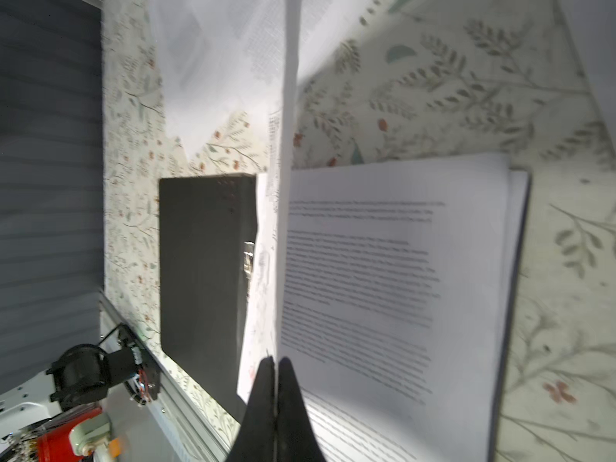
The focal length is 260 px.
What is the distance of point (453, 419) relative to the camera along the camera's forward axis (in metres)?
0.197

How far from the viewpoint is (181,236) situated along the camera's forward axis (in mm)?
397

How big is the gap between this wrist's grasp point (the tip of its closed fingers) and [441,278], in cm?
14.5

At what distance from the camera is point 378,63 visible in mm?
209

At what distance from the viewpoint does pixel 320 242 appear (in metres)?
0.247

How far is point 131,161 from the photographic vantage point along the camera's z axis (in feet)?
1.662

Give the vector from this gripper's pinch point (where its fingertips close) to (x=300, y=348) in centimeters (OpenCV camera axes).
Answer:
(0.3, 6.5, 17.6)

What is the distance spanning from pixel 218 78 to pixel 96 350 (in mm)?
537

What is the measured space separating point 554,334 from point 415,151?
12.9 centimetres

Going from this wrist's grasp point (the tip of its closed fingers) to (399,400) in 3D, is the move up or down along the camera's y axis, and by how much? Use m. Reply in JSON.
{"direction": "down", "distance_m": 0.076}

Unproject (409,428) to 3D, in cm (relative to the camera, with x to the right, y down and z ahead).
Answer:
(7.7, 14.3, 21.5)

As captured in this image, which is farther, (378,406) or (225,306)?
(225,306)

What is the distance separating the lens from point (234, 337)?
33.4 centimetres

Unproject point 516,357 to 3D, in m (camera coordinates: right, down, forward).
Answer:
(0.125, 0.072, 0.176)

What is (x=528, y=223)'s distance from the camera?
168mm

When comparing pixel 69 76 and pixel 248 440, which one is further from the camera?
pixel 69 76

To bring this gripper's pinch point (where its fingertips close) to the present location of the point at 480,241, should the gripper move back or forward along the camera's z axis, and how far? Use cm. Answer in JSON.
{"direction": "forward", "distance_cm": 8.6}

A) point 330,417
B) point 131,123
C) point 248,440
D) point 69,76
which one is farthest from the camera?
point 69,76

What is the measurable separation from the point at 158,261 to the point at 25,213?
412mm

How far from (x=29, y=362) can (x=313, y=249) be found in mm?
876

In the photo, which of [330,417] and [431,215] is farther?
[330,417]

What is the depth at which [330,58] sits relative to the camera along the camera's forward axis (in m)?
0.231

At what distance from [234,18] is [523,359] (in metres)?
0.396

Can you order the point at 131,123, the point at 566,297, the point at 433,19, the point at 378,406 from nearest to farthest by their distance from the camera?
the point at 566,297, the point at 433,19, the point at 378,406, the point at 131,123

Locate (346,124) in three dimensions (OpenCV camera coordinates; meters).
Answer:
(0.031, -0.087, 0.228)

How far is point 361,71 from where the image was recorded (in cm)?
21.7

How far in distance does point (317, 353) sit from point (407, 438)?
0.090 metres
